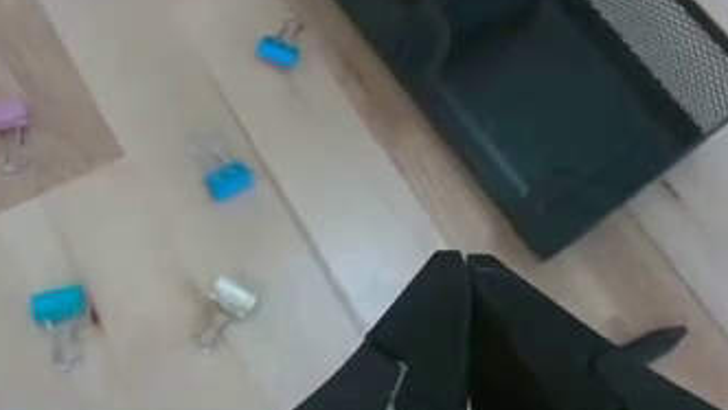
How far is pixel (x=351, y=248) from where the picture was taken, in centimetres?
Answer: 26.6 centimetres
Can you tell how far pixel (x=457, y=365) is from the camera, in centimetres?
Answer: 7.0 centimetres
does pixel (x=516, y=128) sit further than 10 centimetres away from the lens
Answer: yes
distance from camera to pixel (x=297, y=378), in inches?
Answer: 9.7 inches
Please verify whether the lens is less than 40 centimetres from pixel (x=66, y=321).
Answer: yes
